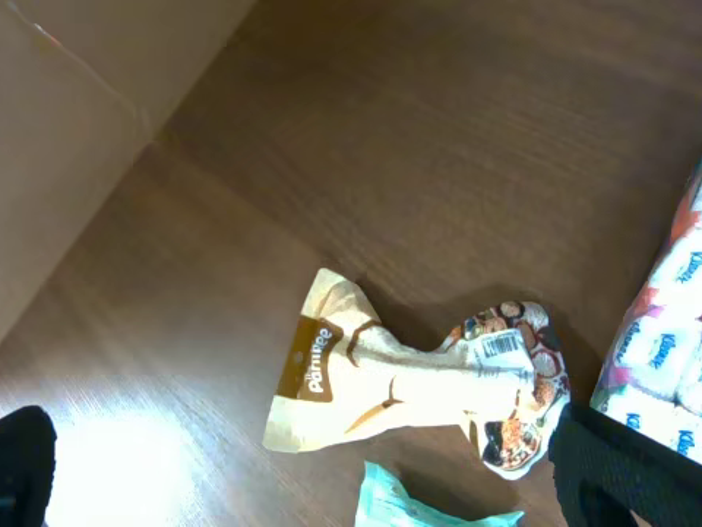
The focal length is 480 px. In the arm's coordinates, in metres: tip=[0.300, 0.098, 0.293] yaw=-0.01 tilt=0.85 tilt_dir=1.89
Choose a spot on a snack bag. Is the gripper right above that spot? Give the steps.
Snack bag: pixel (364, 387)
Spot straight below the gripper: (453, 430)
Gap right in the picture ≈ -0.059 m
Gap up in the picture ≈ 0.030 m
Picture right, in the arm's axes = (cos(yaw), sin(yaw)) = (cos(-0.01), sin(-0.01)) = (1.000, -0.010)
Picture up, in the arm's axes = (-sin(yaw), cos(yaw)) = (0.010, 1.000)
Move = gap right · picture right + gap up · picture up = -0.059 · (1.000, -0.010) + 0.030 · (0.010, 1.000) = (-0.059, 0.031) m
Goal = tip + move = (0.300, 0.098) + (-0.059, 0.031) = (0.241, 0.129) m
Distance to move = √((-0.059)² + 0.031²) = 0.067 m
Lined up (within 0.02 m)? 0.067 ≥ 0.02, so no
